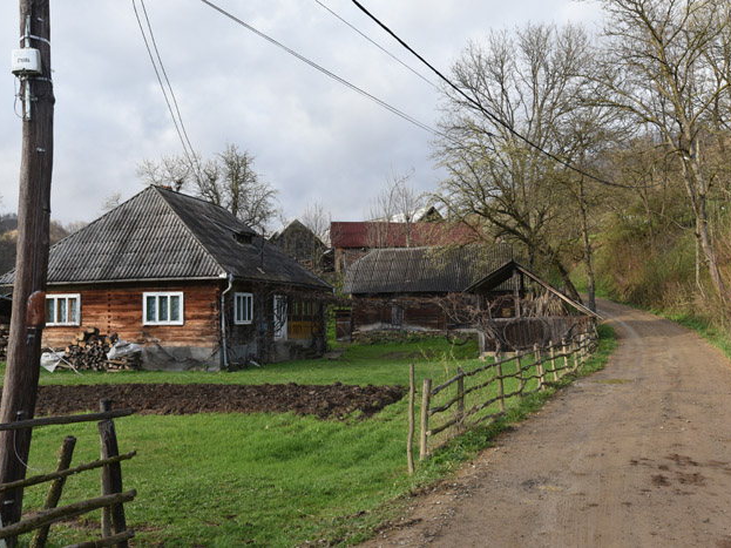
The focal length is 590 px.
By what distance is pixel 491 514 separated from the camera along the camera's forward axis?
5934 mm

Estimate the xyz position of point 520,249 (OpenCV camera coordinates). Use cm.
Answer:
(801, -127, 3026)

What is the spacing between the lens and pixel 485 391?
13281 millimetres

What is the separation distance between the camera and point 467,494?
658cm

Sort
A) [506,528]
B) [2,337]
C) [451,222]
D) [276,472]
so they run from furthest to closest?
[451,222] > [2,337] > [276,472] > [506,528]

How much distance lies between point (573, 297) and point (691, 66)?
1167 centimetres

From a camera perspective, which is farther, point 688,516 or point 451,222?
point 451,222

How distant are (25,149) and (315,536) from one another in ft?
15.8

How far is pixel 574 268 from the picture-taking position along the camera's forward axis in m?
54.0

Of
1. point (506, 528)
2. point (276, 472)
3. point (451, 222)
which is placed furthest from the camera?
point (451, 222)

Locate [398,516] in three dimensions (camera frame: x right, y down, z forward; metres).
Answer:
(0.34, 2.51, 6.06)

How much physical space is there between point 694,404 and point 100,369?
1833 centimetres

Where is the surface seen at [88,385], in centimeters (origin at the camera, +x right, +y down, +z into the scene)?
(-784, 316, 1660)

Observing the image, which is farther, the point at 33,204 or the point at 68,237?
the point at 68,237

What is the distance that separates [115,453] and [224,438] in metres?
5.41

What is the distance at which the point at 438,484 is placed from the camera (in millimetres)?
7107

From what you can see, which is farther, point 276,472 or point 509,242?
point 509,242

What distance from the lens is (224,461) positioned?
30.7 ft

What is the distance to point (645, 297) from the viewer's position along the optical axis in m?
39.0

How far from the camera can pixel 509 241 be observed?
29775 millimetres

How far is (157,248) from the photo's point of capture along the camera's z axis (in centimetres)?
2185

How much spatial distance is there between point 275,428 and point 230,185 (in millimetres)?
36680

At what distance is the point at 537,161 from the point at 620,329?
9.40 m
